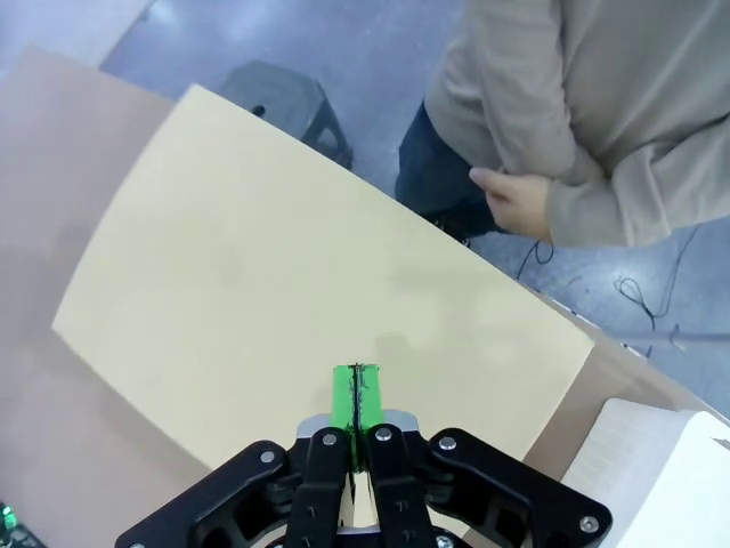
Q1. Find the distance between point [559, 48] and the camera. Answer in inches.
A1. About 10.3 inches.

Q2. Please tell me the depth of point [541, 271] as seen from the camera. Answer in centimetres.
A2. Estimated at 121.4 centimetres.

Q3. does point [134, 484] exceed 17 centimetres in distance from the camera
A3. yep

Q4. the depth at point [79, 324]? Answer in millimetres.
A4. The camera is 251 millimetres from point [79, 324].

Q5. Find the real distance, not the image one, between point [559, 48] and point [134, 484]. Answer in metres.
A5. roughly 0.574 metres

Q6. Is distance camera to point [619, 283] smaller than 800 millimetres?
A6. nope

